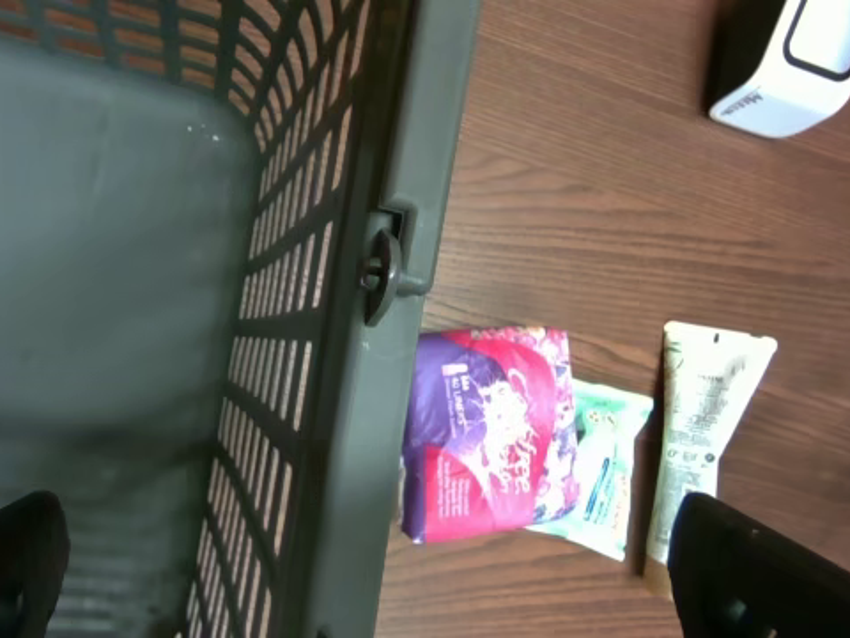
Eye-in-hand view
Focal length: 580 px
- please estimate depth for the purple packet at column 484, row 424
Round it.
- Roughly 14 inches
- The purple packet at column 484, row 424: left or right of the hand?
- Right
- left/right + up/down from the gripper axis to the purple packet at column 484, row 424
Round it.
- Right by 3 inches / down by 6 inches
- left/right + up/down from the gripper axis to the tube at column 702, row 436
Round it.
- Right by 10 inches / down by 8 inches
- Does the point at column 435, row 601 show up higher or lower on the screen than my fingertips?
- Lower
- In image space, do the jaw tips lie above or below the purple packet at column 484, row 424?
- Below
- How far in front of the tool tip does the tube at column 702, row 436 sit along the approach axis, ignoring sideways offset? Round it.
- Roughly 11 inches
